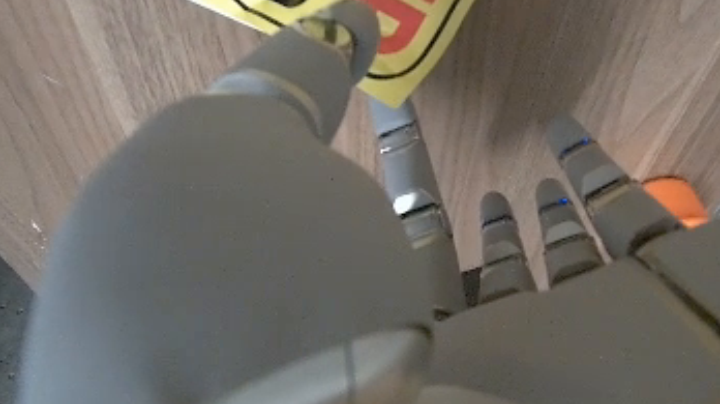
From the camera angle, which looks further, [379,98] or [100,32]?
[100,32]

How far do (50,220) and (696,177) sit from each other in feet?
1.262

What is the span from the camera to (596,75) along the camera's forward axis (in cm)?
20.4

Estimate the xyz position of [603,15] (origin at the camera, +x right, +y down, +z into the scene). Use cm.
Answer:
(10.6, -7.5, 18.3)

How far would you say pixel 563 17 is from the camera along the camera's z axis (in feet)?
0.607

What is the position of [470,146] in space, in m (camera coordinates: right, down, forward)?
(0.061, -0.028, 0.242)

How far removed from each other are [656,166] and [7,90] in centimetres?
33.0

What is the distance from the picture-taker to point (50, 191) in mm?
284

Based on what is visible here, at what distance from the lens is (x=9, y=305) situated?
0.947 metres

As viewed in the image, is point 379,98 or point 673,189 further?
point 673,189

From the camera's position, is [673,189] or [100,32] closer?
[100,32]

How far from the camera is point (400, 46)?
0.174 meters

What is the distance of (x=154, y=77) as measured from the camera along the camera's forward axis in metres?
0.224

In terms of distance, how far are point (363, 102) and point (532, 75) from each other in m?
0.083

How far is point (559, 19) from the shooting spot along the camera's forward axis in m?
0.186

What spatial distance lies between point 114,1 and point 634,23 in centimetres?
21.5

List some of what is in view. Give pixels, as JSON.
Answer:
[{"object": "orange cup", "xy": [677, 195]}]

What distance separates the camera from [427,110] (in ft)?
0.742
